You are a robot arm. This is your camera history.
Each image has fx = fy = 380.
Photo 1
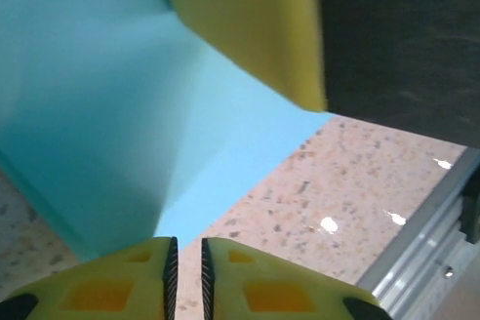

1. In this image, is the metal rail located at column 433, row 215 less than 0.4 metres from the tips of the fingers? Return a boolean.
true
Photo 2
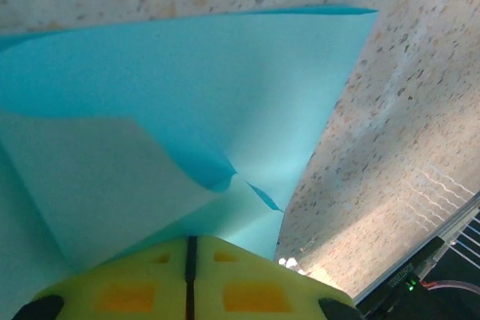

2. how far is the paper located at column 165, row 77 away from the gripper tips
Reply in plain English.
The gap is 0.053 metres.
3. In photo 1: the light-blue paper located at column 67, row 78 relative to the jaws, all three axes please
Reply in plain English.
Travel 0.025 metres to the left, 0.045 metres up and 0.004 metres forward.
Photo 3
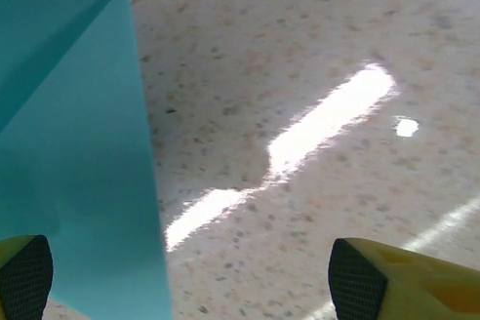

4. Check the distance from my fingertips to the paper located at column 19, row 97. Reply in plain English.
roughly 0.080 metres
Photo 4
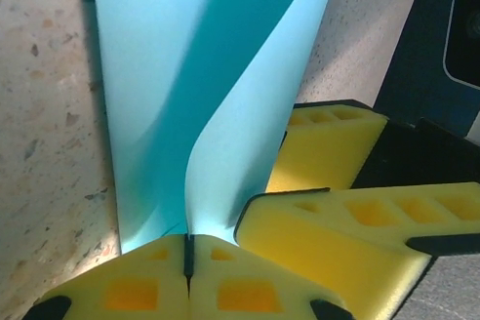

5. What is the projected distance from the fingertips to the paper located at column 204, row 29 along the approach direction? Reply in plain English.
Estimated 0.014 metres.
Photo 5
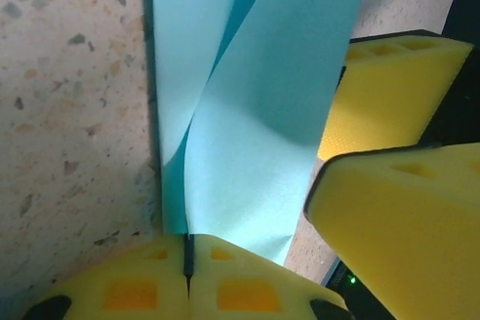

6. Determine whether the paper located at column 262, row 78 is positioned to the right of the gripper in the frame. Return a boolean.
true
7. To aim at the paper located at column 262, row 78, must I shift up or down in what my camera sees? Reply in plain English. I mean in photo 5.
Move up in the image.
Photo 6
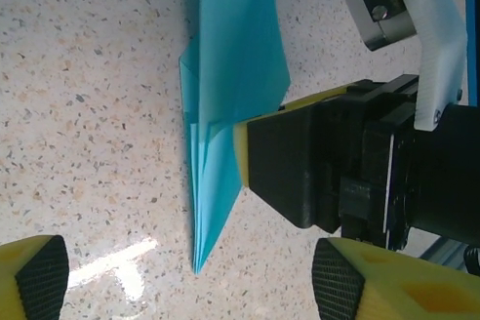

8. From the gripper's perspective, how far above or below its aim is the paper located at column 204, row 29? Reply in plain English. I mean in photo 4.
0.052 metres up in the wrist view.
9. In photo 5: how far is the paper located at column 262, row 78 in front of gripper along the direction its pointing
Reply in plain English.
That'd be 0.019 metres.
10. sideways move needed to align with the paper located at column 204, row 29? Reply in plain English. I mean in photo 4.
My estimate is 0.003 metres to the right.
